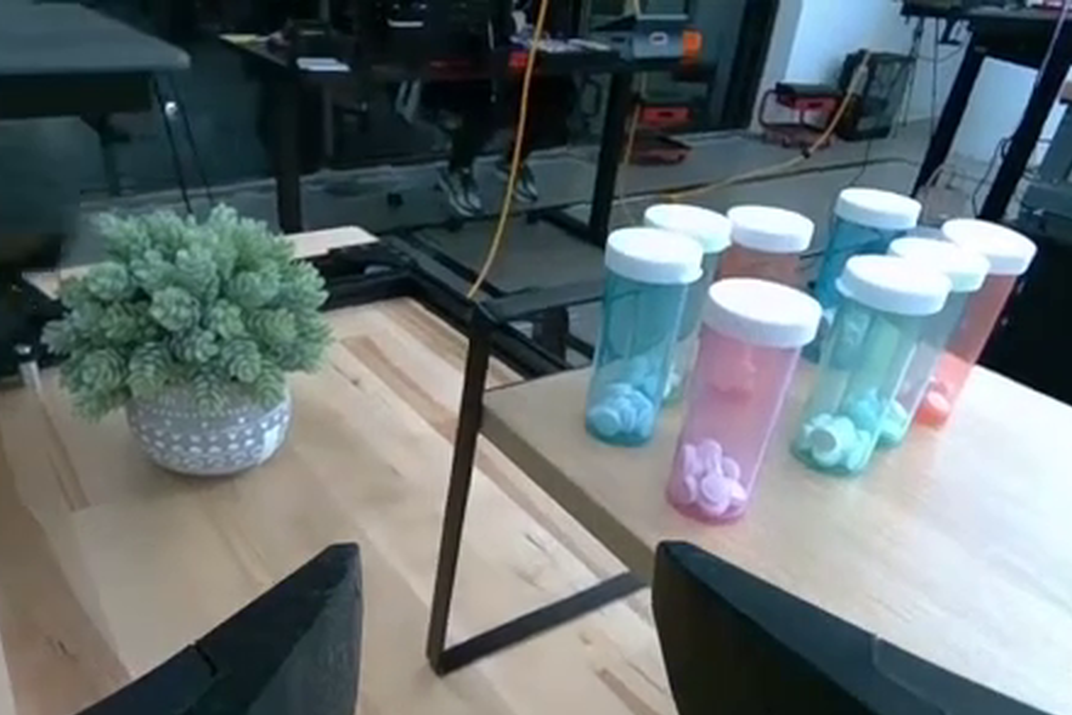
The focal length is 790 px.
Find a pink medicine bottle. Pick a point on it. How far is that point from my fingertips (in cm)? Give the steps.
Where the fingertips would meet: at (523, 573), depth ≈ 10.9 cm
Pink medicine bottle: at (774, 232), depth ≈ 24.3 cm
Ahead = object depth − fingertip depth = 24.3 − 10.9 = 13.4 cm
Right of the fingertips ≈ 9.0 cm
Down from the fingertips ≈ -8.2 cm
Total distance = √(ahead² + right² + down²) = √(13.4² + 9.0² + (-8.2)²) = 18.1 cm
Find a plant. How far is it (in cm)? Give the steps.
Location: (195, 312)
Edge pixels: (60, 319), (322, 300)
Apparent size = √((322 − 60)² + (319 − 300)²) = 263 px
Real size ≈ 13.5 cm
Depth = focal length × real size ÷ apparent size = 790 × 13.5 ÷ 263 = 40.6 cm
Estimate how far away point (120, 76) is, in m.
0.838
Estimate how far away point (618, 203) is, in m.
3.544
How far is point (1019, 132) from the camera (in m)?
2.741
